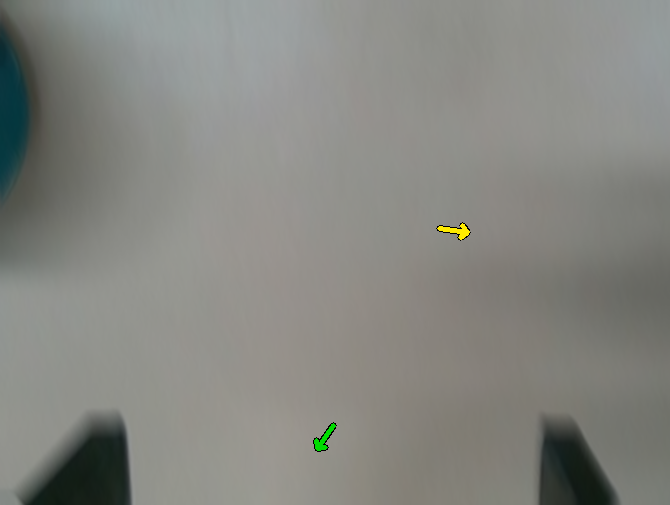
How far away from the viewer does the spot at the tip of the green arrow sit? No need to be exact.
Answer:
Around 0.66 m.
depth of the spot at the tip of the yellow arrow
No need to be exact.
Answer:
Around 0.60 m.
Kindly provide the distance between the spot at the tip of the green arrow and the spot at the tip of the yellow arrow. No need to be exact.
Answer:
Around 0.24 m.
